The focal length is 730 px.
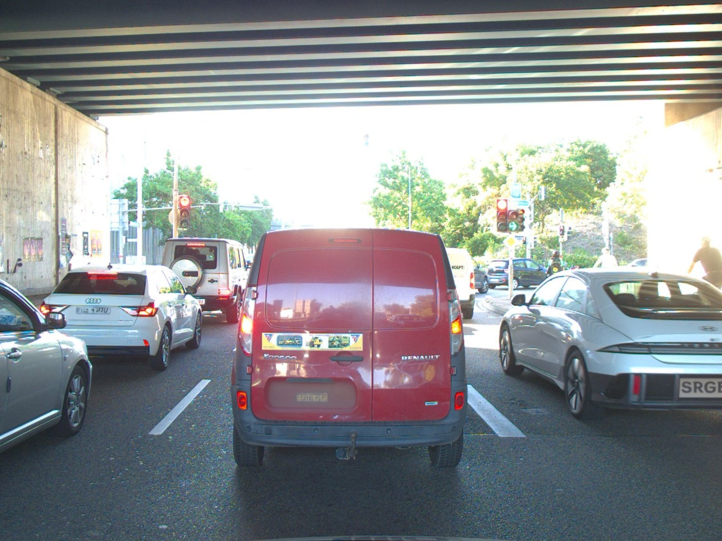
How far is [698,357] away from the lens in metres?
6.27

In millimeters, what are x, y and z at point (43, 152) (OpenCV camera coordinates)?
(-6791, -2413, 15463)

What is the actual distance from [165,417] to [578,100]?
14.3 meters

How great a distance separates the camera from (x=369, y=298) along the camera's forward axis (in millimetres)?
5078

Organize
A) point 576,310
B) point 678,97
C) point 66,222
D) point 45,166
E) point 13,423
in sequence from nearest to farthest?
point 13,423 < point 576,310 < point 45,166 < point 66,222 < point 678,97

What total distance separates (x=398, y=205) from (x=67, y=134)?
2307 inches

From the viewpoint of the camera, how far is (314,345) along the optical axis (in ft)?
16.4

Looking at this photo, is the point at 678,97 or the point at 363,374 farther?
the point at 678,97

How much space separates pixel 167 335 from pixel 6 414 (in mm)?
5155

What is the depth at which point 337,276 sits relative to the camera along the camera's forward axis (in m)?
5.10

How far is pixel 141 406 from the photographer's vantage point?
303 inches

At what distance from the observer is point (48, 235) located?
15.7m

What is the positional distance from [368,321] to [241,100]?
14.3 m

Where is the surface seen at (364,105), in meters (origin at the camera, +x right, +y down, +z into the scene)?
(0.10, -4.06, 18.80)

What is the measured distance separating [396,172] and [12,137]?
200ft

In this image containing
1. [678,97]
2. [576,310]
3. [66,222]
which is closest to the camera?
[576,310]

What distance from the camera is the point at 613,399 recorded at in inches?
264

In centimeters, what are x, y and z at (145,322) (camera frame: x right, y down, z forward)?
(-288, 66, 969)

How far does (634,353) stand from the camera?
6.56 meters

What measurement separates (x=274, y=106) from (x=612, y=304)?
13646 mm

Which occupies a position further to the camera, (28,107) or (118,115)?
(118,115)

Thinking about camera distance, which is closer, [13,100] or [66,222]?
[13,100]

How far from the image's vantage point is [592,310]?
293 inches
